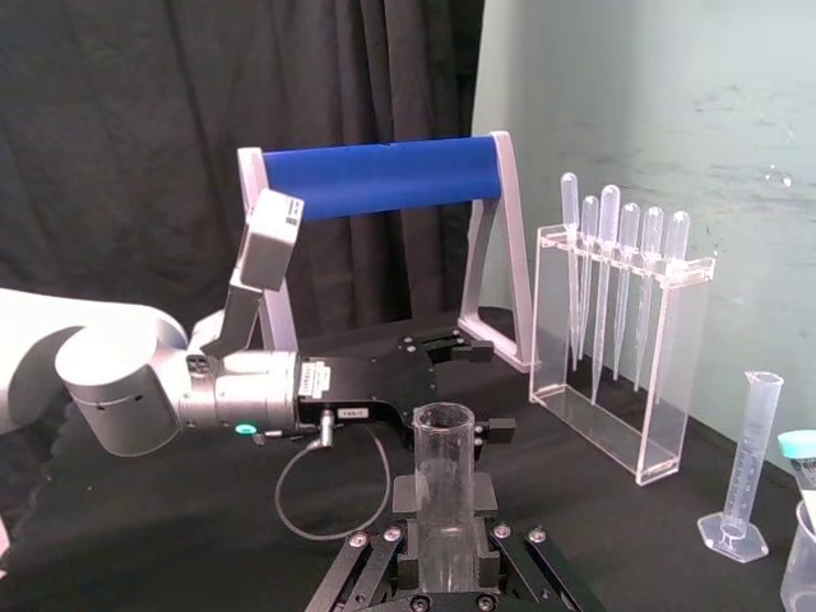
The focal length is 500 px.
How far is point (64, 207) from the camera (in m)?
1.05
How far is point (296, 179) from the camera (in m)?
0.48
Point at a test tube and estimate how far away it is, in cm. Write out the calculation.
Pixel: (454, 506)
Opposite edges: (417, 498), (471, 497)
Size in pixels = √((471 - 417)² + (498 - 497)²) = 54 px
Physical size ≈ 1.6 cm
Depth = focal length · physical size / size in pixels = 500 · 1.6 / 54 = 14.8 cm
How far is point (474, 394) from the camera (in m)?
0.57
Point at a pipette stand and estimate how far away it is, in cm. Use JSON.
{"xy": [650, 449], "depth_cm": 41.1}
